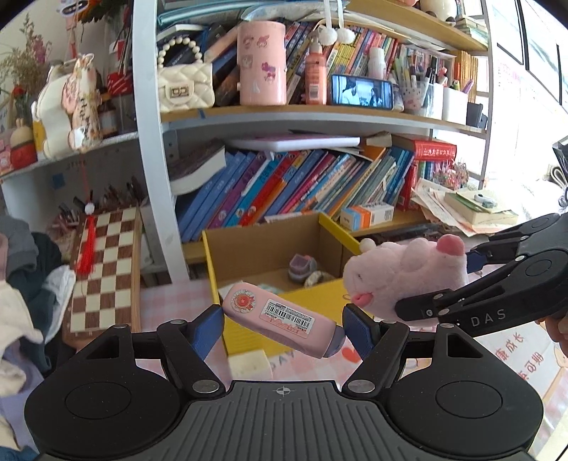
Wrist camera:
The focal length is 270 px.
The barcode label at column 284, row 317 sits 14 centimeters from the camera.
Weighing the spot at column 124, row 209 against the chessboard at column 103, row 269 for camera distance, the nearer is the chessboard at column 103, row 269.
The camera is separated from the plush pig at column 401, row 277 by 18 centimeters.
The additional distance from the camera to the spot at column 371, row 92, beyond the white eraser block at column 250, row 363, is 16 centimeters.
